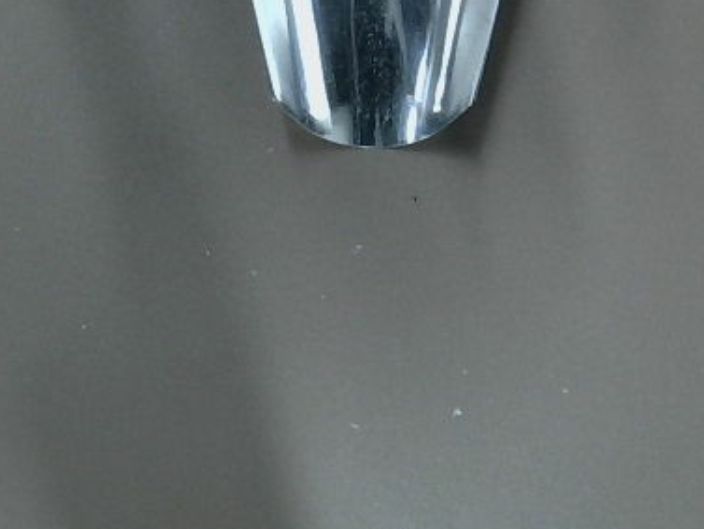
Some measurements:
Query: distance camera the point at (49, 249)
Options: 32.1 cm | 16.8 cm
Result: 32.1 cm
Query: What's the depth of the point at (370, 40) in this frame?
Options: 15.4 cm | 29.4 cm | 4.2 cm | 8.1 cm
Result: 29.4 cm
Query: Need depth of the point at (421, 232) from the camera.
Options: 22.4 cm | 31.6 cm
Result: 31.6 cm
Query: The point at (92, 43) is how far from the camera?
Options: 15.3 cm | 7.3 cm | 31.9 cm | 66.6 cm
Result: 31.9 cm
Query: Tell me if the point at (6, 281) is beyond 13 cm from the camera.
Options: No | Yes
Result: Yes
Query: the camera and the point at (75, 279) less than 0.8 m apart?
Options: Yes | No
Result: Yes
